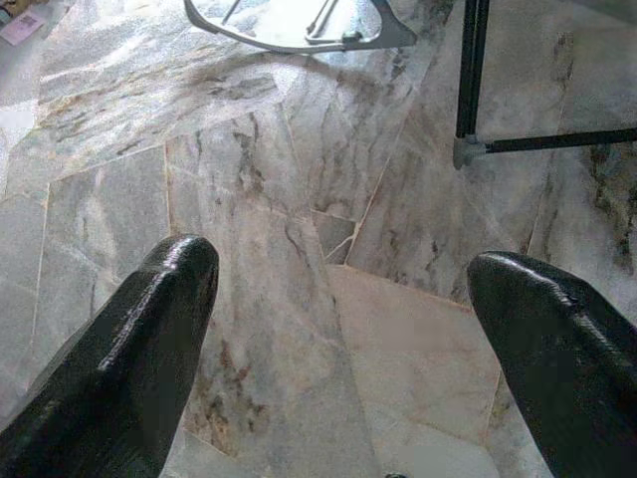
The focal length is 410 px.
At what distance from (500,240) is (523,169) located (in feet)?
0.55

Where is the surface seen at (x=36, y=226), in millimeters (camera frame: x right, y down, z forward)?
(-679, -31, 953)

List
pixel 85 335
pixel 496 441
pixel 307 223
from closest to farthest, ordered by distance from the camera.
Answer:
pixel 85 335 < pixel 496 441 < pixel 307 223

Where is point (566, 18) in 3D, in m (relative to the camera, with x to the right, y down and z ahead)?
(0.575, -0.526, 0.970)

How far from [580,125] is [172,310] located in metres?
0.98

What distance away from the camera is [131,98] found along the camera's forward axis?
3.592 ft

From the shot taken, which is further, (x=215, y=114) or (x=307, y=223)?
(x=215, y=114)

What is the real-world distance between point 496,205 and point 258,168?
0.51m

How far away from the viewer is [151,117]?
1.05m

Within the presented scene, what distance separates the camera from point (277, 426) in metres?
0.68

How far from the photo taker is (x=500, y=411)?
63.6 centimetres

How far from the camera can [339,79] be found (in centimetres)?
99.7

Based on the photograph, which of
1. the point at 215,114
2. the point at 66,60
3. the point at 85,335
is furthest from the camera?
the point at 66,60

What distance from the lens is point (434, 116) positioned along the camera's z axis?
35.52 inches

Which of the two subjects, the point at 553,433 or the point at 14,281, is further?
the point at 14,281

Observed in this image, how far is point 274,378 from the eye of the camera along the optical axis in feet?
2.33

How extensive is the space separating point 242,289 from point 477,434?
0.47m

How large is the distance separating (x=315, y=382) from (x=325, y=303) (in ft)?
0.46

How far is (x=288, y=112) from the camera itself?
97.6 centimetres

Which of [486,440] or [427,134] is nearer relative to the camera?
[486,440]

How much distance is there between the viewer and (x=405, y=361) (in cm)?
68.9

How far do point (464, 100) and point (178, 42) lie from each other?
86.6cm

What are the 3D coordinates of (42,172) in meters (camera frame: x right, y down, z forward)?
(-0.717, -0.169, 1.027)
